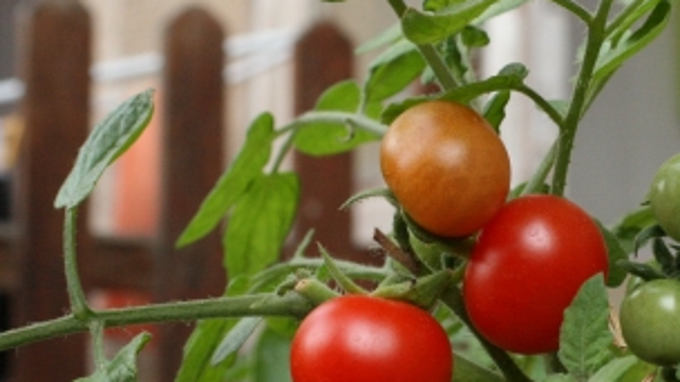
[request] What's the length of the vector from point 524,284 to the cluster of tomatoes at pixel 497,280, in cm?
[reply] around 0.6 cm
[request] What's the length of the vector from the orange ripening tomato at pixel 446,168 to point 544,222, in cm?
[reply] around 2.7 cm
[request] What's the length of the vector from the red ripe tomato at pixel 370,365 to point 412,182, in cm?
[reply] around 4.0 cm
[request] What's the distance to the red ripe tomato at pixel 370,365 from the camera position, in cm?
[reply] around 38.8 cm
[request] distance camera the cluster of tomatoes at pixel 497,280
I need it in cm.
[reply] around 39.9 cm
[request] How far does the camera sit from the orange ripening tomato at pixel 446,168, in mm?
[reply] around 387 mm
